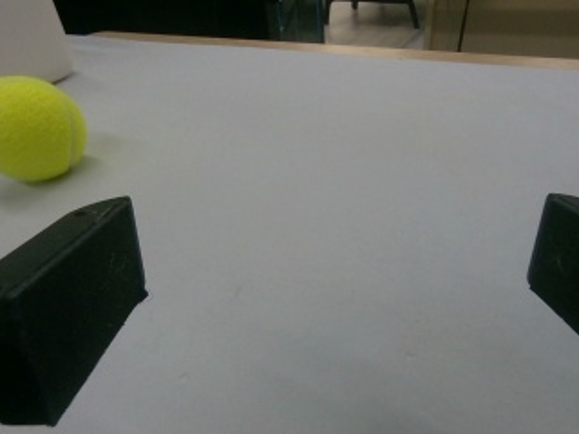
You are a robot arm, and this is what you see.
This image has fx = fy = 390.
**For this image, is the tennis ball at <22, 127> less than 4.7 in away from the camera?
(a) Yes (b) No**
(b) No

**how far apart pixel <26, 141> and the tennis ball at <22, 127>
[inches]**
0.3 in.

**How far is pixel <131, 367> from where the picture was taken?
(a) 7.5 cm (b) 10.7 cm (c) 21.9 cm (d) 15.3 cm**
(d) 15.3 cm

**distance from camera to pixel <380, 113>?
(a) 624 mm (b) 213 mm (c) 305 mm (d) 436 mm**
(c) 305 mm

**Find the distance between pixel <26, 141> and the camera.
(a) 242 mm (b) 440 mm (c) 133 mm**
(a) 242 mm

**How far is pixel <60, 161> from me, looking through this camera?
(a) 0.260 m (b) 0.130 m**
(a) 0.260 m

